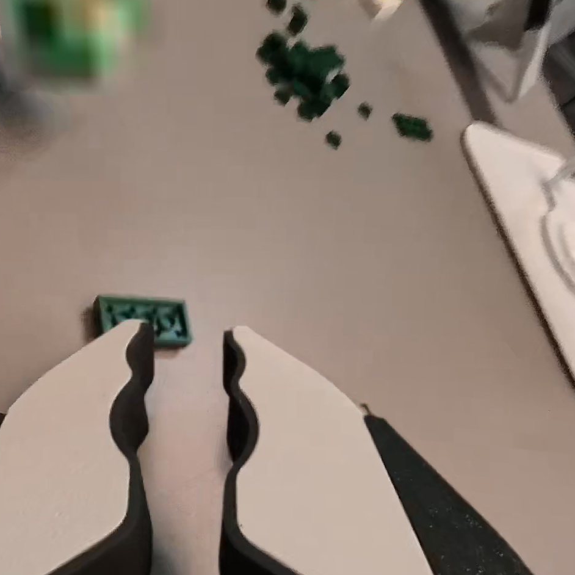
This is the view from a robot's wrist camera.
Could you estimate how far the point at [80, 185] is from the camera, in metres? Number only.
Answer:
0.179
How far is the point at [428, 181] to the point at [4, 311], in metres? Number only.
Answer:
0.283
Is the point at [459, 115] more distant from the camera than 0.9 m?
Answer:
No.
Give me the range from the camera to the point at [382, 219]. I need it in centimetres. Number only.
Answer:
29.8
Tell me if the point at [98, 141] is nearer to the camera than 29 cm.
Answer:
Yes.
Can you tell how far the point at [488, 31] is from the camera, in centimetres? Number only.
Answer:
51.3
